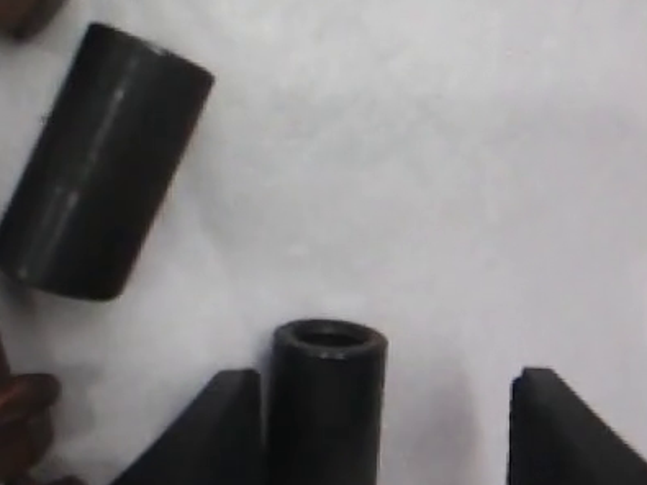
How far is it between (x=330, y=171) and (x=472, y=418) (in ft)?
0.17

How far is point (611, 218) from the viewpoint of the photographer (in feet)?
0.48

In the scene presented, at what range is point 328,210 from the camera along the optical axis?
13.0 cm

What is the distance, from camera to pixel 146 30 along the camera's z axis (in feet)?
0.38

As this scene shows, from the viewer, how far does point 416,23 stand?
0.421 feet

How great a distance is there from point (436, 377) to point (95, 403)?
0.185ft

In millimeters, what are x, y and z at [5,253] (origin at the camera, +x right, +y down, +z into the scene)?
(-39, 1, 103)

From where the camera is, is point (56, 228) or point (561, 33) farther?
point (561, 33)

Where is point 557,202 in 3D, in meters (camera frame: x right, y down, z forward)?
(0.043, -0.007, 0.143)

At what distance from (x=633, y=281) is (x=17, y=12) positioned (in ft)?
0.38

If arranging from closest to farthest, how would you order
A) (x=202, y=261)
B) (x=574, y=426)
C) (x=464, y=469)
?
1. (x=574, y=426)
2. (x=202, y=261)
3. (x=464, y=469)

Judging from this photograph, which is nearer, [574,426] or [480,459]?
[574,426]

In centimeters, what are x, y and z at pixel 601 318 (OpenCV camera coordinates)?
(5.3, 1.5, 15.1)

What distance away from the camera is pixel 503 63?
0.13 meters

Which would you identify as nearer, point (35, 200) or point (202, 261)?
point (35, 200)

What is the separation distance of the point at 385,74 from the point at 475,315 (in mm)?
46

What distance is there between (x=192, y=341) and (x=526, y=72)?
72 millimetres

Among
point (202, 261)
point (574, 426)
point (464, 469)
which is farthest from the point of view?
point (464, 469)

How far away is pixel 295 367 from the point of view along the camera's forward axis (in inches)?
4.66

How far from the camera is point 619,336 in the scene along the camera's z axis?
15.3 centimetres

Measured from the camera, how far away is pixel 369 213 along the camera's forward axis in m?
0.13

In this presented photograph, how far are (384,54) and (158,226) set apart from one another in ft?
0.15

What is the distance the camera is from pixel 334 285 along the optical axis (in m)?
0.13
